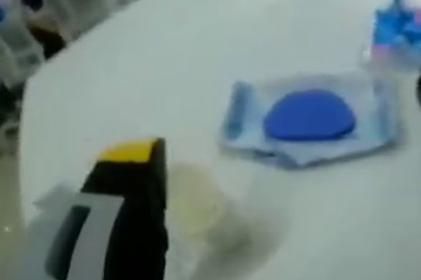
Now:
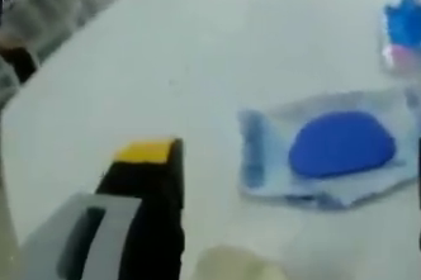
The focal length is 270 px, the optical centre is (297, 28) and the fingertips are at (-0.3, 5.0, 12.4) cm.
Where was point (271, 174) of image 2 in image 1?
[247, 131]
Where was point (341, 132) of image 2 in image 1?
[311, 107]
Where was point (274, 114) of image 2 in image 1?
[260, 86]
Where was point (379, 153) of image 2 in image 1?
[339, 127]
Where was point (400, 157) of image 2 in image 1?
[357, 132]
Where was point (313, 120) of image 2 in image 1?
[290, 95]
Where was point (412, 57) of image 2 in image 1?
[387, 53]
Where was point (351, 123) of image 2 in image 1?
[321, 101]
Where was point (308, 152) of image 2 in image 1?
[280, 119]
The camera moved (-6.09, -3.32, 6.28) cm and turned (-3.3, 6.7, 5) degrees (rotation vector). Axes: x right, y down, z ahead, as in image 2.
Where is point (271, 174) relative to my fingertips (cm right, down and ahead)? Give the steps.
In image 1: (247, 131)
Lens distortion: too large to triangulate
Estimated depth ≈ 24.8 cm
Right of the camera ≈ -2.6 cm
Down from the camera ≈ 14.9 cm
From the fingertips = (right, down, depth) − fingertips = (-2.6, 14.9, 24.8) − (-0.3, 5.0, 12.4) = (-2.3, 9.9, 12.4) cm
Between the fingers? no
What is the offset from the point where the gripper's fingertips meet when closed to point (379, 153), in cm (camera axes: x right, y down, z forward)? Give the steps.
In image 1: (339, 127)
Lens distortion: too large to triangulate
Estimated depth ≈ 24.2 cm
Right of the camera ≈ 8.3 cm
Down from the camera ≈ 12.6 cm
From the fingertips = (right, down, depth) − fingertips = (8.3, 12.6, 24.2) − (-0.3, 5.0, 12.4) = (8.6, 7.6, 11.8) cm
Between the fingers? no
